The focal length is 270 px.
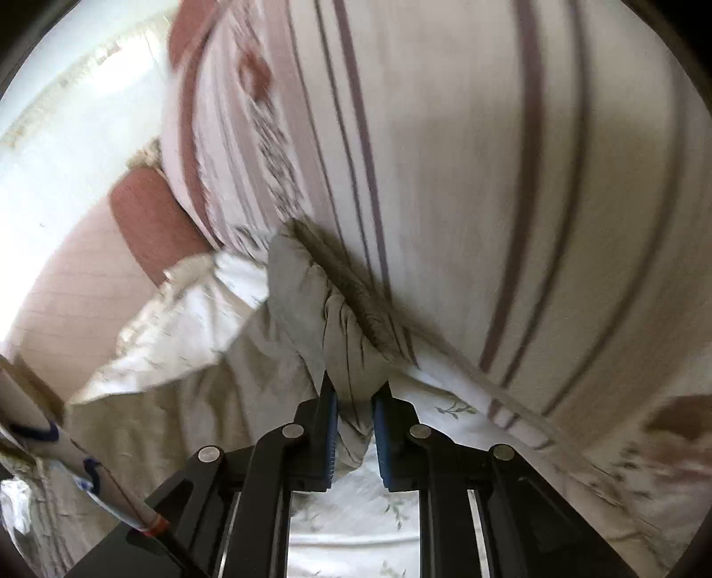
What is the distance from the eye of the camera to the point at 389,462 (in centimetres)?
6.8

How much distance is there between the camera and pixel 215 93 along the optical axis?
176 mm

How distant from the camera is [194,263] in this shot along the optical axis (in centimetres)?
35.6

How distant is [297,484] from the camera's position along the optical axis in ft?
0.21

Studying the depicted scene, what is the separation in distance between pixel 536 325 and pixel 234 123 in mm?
243

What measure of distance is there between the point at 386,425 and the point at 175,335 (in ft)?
1.05

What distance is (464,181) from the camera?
0.234 feet

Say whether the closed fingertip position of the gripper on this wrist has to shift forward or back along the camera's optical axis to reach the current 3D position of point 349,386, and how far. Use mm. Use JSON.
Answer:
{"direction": "back", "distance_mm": 21}

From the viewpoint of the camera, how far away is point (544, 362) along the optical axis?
0.267 feet

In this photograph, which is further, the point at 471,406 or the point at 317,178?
the point at 471,406

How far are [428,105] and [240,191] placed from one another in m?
0.22

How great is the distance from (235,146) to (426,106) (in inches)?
7.66

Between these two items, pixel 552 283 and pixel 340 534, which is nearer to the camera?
pixel 552 283

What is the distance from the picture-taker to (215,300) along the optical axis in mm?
315

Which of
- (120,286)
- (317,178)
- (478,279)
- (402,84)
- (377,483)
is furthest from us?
(120,286)

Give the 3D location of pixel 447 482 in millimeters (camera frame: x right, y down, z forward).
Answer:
(24, 43, 55)

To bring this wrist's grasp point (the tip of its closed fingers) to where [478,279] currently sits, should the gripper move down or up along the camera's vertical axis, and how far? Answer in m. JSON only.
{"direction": "up", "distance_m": 0.046}

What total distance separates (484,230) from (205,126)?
313mm

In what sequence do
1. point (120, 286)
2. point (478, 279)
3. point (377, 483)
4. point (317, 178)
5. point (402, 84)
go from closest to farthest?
point (402, 84), point (478, 279), point (317, 178), point (377, 483), point (120, 286)

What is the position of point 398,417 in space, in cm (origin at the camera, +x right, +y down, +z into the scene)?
(1.5, 3.7, 8.5)

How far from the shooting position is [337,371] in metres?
0.11

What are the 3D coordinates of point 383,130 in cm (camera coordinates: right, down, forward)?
(1.1, -6.2, 8.1)

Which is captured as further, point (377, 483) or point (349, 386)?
point (377, 483)

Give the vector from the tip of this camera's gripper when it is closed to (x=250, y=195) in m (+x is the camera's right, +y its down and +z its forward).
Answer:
(-0.092, -0.136, 0.089)

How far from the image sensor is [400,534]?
129 millimetres

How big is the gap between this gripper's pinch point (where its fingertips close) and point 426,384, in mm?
73

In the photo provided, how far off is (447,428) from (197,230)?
1.400 ft
